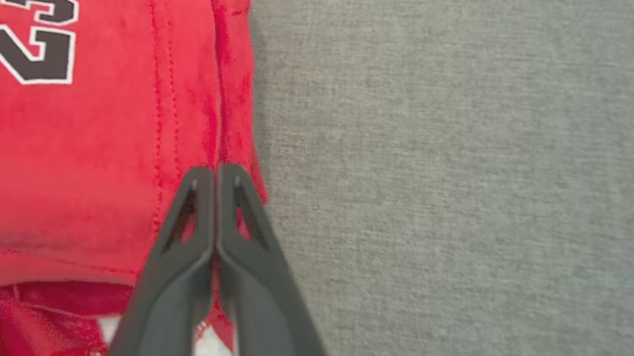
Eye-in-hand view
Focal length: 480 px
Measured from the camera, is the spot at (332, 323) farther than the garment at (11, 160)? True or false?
true
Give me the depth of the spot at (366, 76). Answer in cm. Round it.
19 cm
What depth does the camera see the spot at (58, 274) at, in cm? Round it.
12 cm
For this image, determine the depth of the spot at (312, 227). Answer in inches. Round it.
7 in
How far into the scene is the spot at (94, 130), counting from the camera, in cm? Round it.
11 cm
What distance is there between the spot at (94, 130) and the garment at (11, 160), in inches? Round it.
1 in
